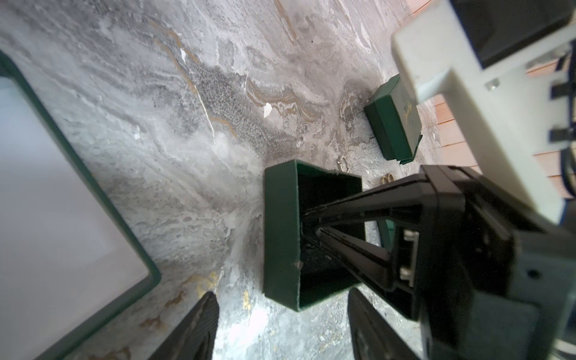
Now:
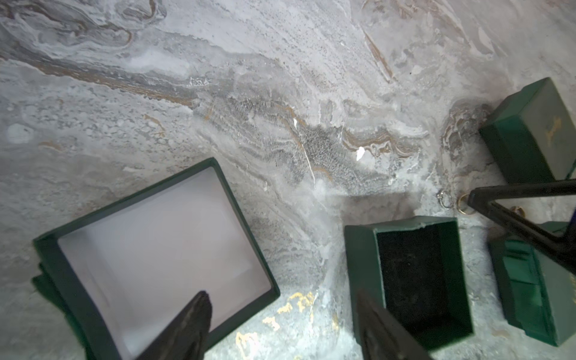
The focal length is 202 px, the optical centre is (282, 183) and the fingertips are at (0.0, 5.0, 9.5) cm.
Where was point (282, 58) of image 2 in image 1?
out of view
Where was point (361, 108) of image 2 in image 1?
[266, 61]
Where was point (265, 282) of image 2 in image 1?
[140, 268]
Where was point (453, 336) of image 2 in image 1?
[345, 285]
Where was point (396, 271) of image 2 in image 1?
[308, 224]
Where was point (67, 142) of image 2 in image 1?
out of view
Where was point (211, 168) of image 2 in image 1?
[8, 81]
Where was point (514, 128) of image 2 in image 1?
[387, 105]
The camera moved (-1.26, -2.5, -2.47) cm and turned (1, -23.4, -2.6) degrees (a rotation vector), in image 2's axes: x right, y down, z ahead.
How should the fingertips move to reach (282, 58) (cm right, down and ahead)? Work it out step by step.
Same point in image 1: out of view, so can't triangulate
Depth by eye ≈ 15.7 cm
Right of the camera ≈ 0.0 cm
Down from the camera ≈ -9.2 cm
From the fingertips = (right, down, depth) - fingertips = (0.0, -9.2, 15.7) - (0.0, 5.0, 9.5) = (0.0, -14.2, 6.2) cm
Would the fingertips close on that exact spot? no
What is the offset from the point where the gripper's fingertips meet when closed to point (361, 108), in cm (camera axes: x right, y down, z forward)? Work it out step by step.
Same point in image 1: (266, 61)
Lens distortion: small
Corrected for the turn = (266, 61) rotated by (-1, 23.4, 2.6) degrees = (357, 60)
Disparity in y = 60 - 108 = -48 px
Pixels from centre = 60 - 183 = -123 px
Depth = (focal length × move down - pixels from centre × move ahead) / disparity = (202 × (-2.5) - (-123) × (-2.47)) / (-48) = (-505 - 303.81) / (-48) = -808.81 / (-48) = 16.9 cm
Right of the camera ≈ 6.6 cm
Down from the camera ≈ -5.9 cm
From the fingertips = (right, down, depth) - fingertips = (6.6, -5.9, 16.9) - (0.0, 5.0, 9.5) = (6.6, -10.9, 7.4) cm
Would the fingertips close on that exact spot? no
